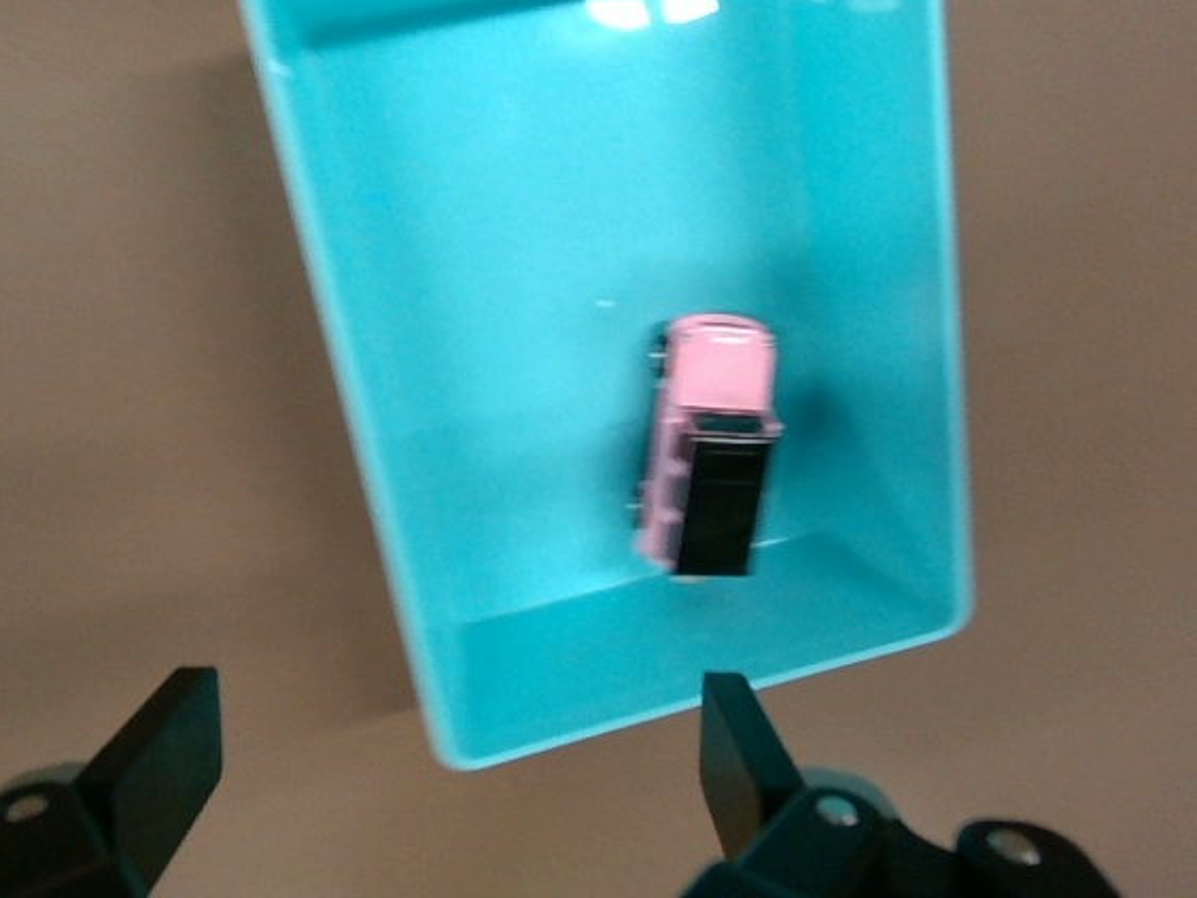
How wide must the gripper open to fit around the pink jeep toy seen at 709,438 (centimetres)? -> 5.6 cm
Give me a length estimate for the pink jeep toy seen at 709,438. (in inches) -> 5.0 in
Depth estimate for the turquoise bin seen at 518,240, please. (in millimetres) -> 385 mm
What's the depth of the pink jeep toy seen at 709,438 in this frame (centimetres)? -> 37.7 cm
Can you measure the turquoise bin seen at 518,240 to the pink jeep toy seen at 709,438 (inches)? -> 5.0 in
